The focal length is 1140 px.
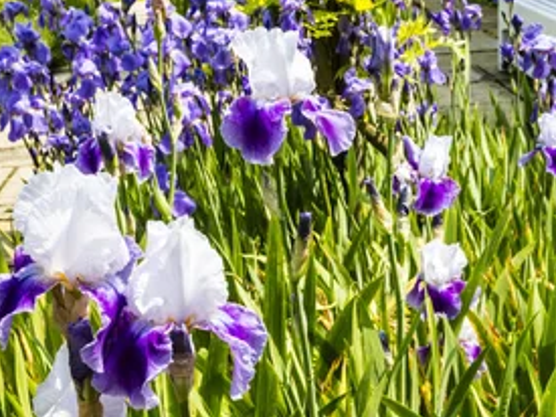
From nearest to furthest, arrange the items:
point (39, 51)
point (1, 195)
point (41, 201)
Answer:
1. point (41, 201)
2. point (39, 51)
3. point (1, 195)

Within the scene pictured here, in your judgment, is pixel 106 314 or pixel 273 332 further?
pixel 273 332

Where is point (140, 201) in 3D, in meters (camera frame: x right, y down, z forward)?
(-0.37, -0.02, 3.13)

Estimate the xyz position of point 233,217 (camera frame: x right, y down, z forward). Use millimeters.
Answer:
(-108, 23, 2808)

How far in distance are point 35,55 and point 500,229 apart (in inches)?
71.8

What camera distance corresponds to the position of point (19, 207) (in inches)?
44.8

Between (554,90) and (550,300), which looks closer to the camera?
(550,300)

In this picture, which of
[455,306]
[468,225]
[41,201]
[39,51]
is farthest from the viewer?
[39,51]

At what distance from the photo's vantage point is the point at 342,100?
132 inches

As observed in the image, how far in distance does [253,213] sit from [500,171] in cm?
71

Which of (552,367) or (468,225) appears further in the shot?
(468,225)

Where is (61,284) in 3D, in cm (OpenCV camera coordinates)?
(-21, 7, 112)

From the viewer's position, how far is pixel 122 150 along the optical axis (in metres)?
2.41

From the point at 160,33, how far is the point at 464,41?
2005mm

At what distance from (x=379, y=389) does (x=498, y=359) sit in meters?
0.53

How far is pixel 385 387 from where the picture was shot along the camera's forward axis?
1758 millimetres

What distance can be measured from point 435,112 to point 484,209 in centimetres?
63

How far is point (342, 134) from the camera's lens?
2.13 m

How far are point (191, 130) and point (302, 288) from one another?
94cm

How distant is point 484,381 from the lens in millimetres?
2261

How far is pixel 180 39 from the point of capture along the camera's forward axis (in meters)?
3.53

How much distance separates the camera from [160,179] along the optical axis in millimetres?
3130

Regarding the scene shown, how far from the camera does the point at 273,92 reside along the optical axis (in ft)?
6.83
